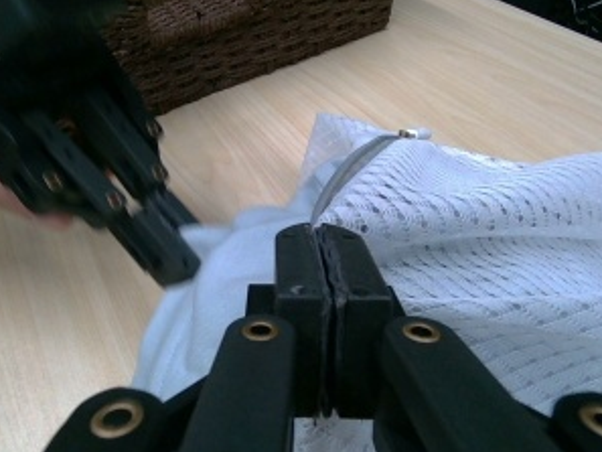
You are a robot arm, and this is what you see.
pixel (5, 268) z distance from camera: 0.26m
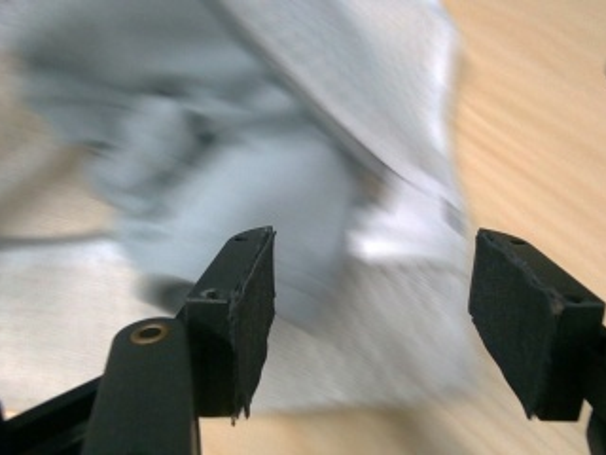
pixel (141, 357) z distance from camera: 0.06m
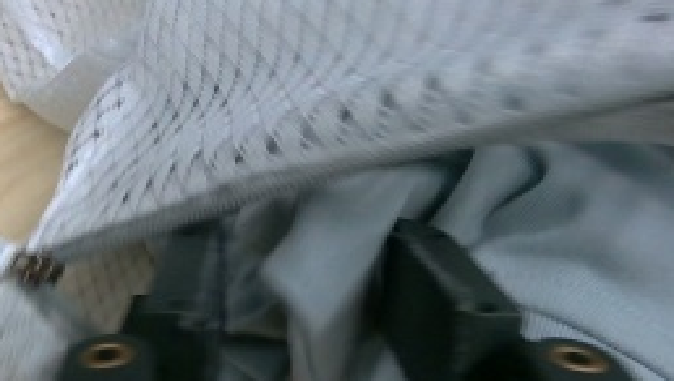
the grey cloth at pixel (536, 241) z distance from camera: 0.12m
